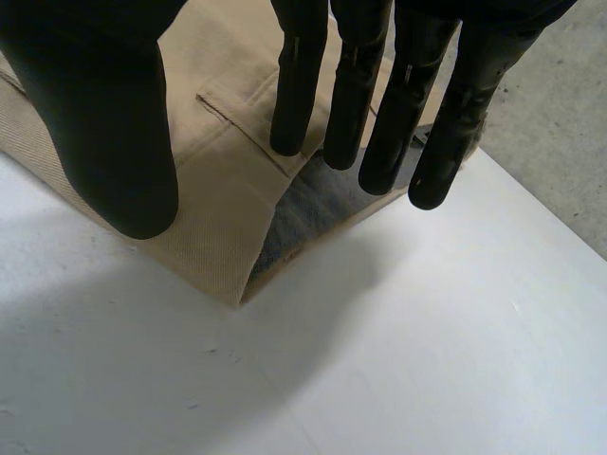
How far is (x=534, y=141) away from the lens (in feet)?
1.689

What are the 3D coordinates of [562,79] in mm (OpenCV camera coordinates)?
(342, -189, 482)

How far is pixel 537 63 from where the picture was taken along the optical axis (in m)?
0.494

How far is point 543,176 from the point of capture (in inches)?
20.33

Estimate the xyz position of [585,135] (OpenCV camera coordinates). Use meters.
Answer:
(0.371, -0.116, 0.480)

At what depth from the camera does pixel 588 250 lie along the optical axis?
1.539 ft

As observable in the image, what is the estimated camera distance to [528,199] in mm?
490

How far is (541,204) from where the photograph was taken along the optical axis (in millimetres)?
513

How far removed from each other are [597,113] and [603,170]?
0.238 feet

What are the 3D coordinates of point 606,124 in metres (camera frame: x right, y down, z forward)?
(0.386, -0.126, 0.466)

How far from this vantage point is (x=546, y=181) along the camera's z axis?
51.5cm

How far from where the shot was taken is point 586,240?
503 millimetres

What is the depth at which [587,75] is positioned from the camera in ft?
1.531
